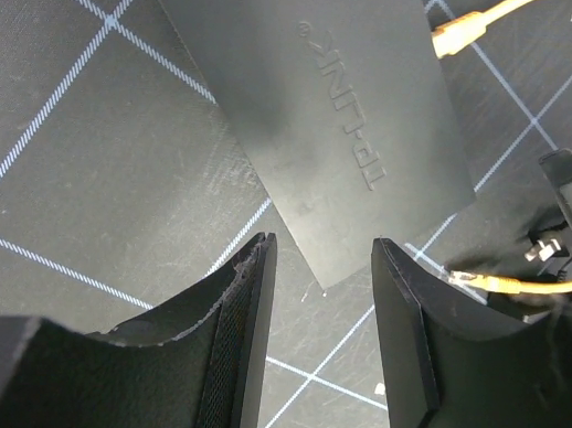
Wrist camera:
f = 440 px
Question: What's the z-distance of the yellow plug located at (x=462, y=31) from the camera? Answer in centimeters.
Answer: ~20.8cm

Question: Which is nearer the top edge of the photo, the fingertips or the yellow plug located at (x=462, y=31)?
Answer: the yellow plug located at (x=462, y=31)

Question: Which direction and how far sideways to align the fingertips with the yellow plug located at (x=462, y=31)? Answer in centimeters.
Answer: right 6.7cm

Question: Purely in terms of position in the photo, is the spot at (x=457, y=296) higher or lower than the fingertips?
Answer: lower

